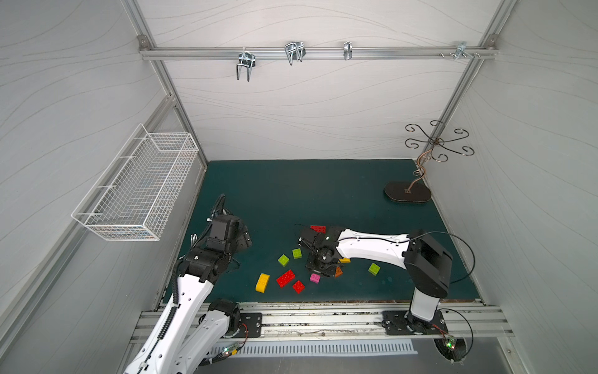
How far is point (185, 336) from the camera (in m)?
0.452
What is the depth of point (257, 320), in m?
0.753
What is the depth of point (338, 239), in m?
0.605
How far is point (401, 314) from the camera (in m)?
0.765
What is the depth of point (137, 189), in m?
0.715
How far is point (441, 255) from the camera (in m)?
0.493
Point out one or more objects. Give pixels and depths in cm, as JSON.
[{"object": "black metal hook stand", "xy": [399, 191], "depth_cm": 110.0}, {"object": "red small lego brick", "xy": [298, 286], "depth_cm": 81.3}, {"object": "yellow lego brick", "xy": [263, 279], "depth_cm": 83.2}, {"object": "red long lego brick", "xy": [284, 280], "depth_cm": 82.6}, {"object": "white wire basket", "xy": [135, 195], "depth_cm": 69.9}, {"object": "aluminium base rail", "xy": [288, 321], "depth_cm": 76.2}]
